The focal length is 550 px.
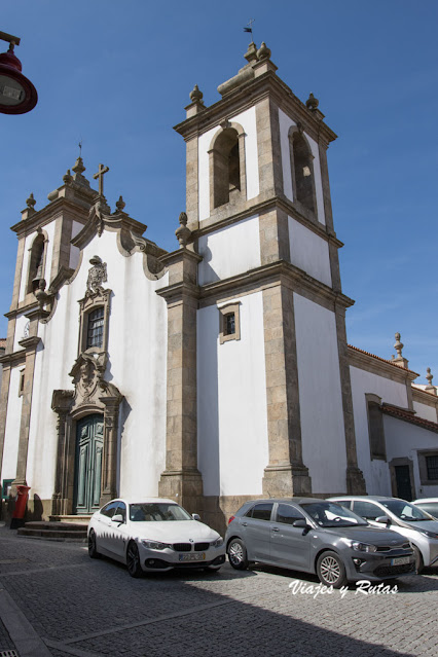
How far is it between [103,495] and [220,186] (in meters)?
10.5

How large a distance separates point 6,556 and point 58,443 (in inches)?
299

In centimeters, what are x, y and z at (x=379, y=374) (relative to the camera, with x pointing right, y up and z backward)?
(638, -184, -2170)

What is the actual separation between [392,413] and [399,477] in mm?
2209

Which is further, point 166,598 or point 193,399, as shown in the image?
point 193,399

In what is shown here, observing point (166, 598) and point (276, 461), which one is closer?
point (166, 598)

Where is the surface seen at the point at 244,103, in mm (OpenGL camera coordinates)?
(809, 7233, -17578)

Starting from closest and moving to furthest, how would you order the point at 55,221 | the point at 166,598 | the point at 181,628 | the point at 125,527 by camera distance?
1. the point at 181,628
2. the point at 166,598
3. the point at 125,527
4. the point at 55,221

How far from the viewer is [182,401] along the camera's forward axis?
15.2m

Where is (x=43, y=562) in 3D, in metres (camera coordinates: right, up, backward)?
(-3.43, -4.59, -10.72)

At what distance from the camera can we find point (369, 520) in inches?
410

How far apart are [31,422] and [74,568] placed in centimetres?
1148

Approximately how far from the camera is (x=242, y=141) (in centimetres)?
1736

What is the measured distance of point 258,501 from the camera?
10289 millimetres

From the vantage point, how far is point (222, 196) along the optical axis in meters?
18.0

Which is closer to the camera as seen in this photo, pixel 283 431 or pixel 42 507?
pixel 283 431

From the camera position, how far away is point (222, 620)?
634cm

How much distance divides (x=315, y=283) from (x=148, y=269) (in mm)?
5537

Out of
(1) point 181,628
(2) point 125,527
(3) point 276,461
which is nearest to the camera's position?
(1) point 181,628

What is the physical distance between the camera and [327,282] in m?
17.5

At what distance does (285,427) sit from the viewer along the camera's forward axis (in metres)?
13.4

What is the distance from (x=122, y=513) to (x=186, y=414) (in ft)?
16.3

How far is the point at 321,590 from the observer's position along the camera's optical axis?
8.01m
